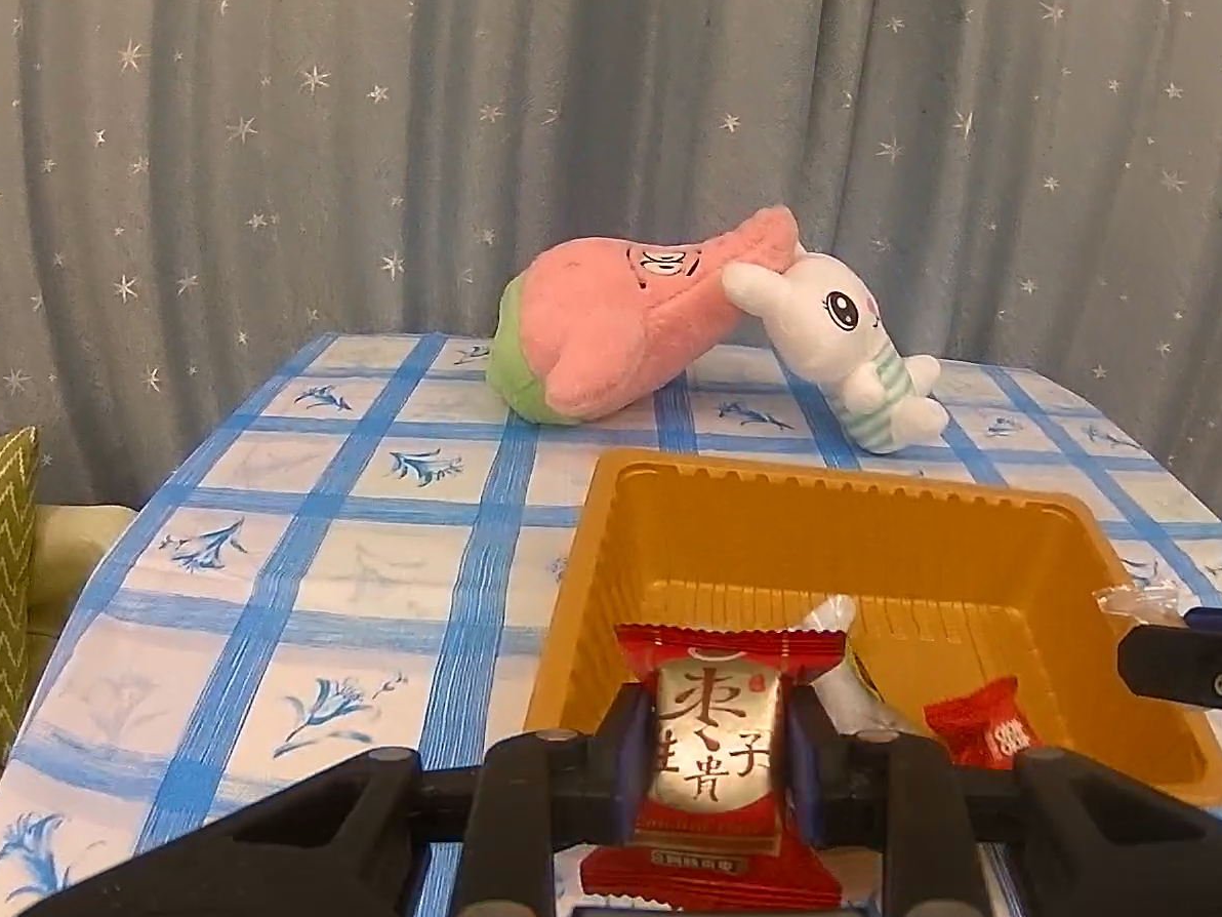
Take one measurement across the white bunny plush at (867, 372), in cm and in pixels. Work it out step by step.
True span ≈ 17.1 cm
Edge pixels: (768, 267), (933, 442)
Span in the image = sqrt((933 - 768)^2 + (442 - 267)^2) = 241 px
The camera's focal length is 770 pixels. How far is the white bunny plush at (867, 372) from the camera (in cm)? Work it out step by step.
Distance = focal length * true span / span in the image = 770 * 17.1 / 241 = 54.6 cm
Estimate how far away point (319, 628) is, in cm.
34.7
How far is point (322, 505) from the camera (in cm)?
43.5
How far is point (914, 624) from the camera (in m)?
0.402
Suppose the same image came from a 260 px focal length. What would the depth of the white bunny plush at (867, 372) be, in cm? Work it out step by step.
Distance = focal length * true span / span in the image = 260 * 17.1 / 241 = 18.4 cm
